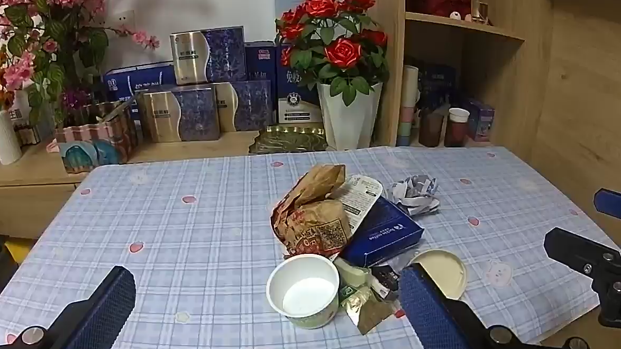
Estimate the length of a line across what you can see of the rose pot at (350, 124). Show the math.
Real span ≈ 14.1 cm
Opposite edges: (322, 117), (376, 116)
Span in the image = √((376 − 322)² + (117 − 116)²) = 54 px
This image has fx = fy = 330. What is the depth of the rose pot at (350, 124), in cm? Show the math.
Depth = focal length × real span ÷ span in the image = 330 × 14.1 ÷ 54 = 86.2 cm
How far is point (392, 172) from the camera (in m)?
0.697
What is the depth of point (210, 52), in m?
0.882
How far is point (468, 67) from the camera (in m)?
0.951
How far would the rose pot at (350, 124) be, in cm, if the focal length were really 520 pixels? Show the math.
Depth = focal length × real span ÷ span in the image = 520 × 14.1 ÷ 54 = 135.8 cm
